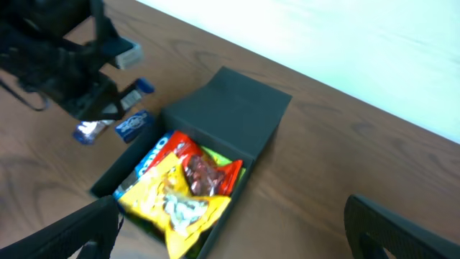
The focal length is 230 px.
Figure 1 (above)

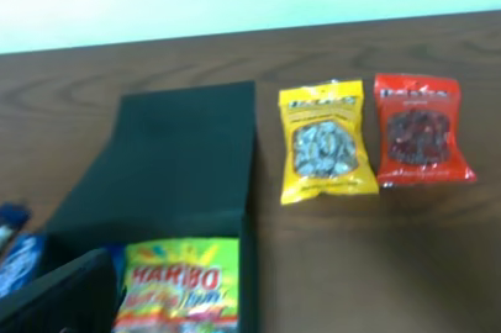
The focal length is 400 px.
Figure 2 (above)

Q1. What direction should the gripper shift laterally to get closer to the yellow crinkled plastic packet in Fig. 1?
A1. left

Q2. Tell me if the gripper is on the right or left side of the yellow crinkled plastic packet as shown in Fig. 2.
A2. left

